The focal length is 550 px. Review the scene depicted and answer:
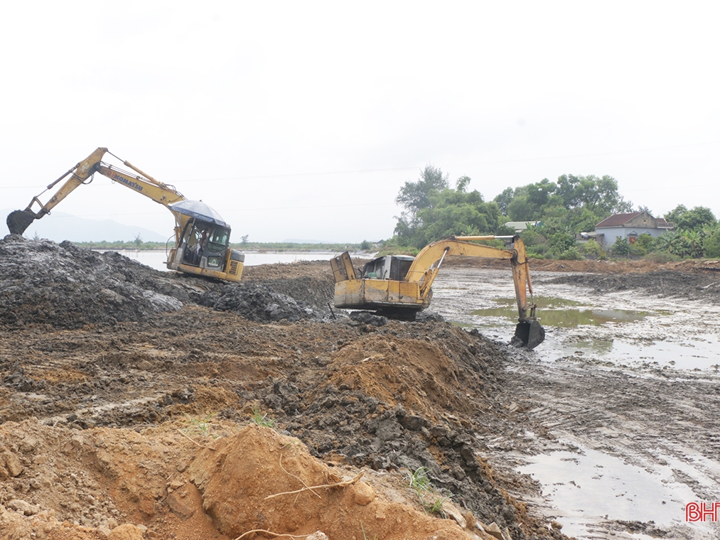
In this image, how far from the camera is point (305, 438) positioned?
15.2ft

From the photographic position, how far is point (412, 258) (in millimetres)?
13575

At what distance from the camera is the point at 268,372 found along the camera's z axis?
24.7ft

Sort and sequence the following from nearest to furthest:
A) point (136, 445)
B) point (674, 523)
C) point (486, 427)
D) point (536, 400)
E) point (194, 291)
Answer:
point (136, 445) < point (674, 523) < point (486, 427) < point (536, 400) < point (194, 291)

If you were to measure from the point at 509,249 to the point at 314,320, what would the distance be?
16.2ft

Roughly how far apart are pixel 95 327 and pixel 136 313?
134 centimetres

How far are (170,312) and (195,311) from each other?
2.00 feet

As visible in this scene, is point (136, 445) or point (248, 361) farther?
point (248, 361)

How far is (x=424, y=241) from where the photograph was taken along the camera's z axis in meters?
58.3

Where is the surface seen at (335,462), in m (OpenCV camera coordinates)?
(-0.18, 1.43, 4.07)

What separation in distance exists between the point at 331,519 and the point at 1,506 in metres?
1.65

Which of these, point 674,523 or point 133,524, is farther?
point 674,523

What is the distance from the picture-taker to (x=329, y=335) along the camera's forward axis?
1081cm

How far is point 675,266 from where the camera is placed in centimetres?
3110

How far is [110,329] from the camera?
10.2 meters

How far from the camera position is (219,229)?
56.8 feet

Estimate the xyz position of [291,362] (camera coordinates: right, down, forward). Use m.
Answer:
(-1.02, 1.37, 8.17)

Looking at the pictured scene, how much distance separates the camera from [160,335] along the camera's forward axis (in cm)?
957

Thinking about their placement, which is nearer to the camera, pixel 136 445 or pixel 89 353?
pixel 136 445

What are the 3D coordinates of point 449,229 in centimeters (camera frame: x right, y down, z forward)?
(897, -403, 5550)

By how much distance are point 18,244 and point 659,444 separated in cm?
1365

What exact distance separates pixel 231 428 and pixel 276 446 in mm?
1041

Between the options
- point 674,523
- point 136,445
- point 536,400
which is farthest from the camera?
point 536,400
